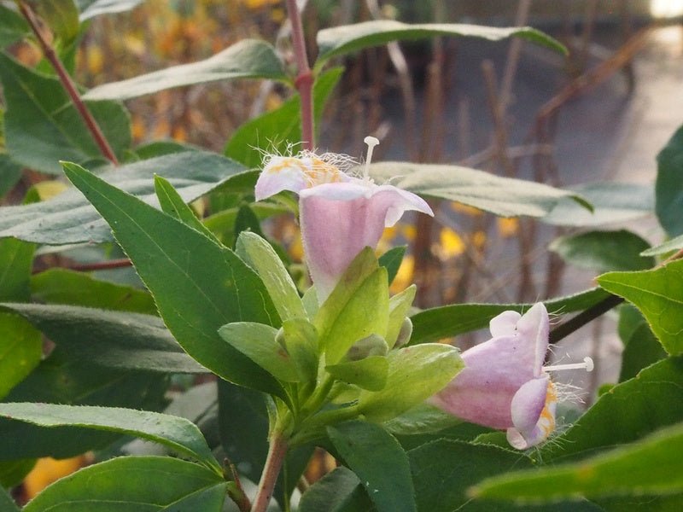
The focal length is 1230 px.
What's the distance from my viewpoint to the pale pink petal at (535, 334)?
7.3 inches

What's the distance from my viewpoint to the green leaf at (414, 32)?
10.6 inches

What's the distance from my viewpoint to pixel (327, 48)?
11.0 inches

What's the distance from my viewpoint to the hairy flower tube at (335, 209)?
7.6 inches

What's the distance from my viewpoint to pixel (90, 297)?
10.5 inches

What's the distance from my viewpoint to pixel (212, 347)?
7.4 inches

